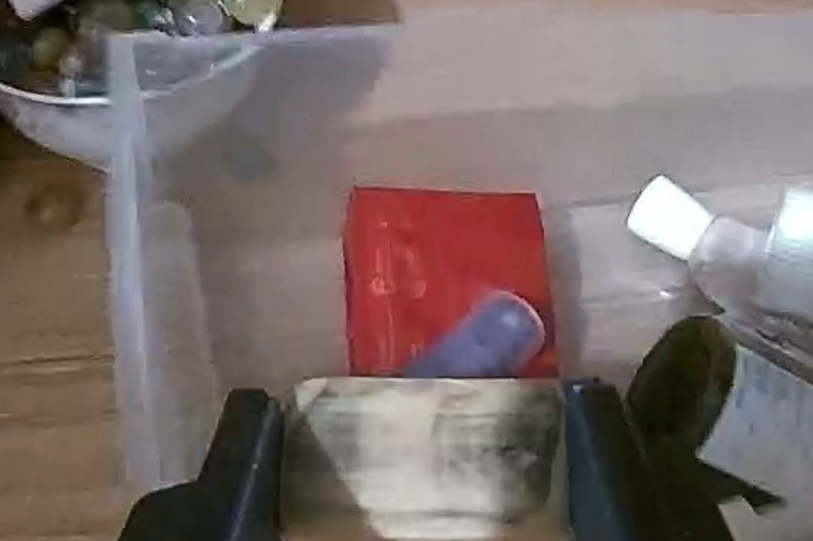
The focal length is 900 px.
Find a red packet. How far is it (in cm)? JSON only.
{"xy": [423, 255], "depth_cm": 24.1}
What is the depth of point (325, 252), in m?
0.28
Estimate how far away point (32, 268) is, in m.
0.26
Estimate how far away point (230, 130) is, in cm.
24.5
